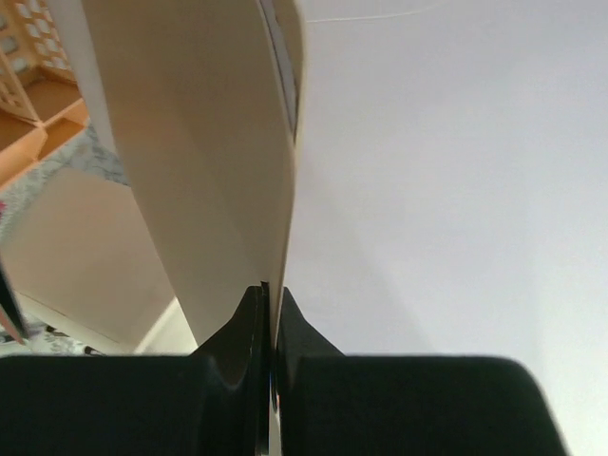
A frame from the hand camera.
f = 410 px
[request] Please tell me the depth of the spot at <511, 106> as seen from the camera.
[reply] 40.2 centimetres.
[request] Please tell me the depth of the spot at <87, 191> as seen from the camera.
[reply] 51.6 centimetres.
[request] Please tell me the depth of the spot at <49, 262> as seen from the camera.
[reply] 46.5 centimetres.
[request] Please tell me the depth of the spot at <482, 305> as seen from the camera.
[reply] 56.9 centimetres.
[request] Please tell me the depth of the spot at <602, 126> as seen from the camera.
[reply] 38.2 centimetres.
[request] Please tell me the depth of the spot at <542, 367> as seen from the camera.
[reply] 59.5 centimetres.
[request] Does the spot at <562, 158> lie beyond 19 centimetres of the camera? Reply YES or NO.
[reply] YES.
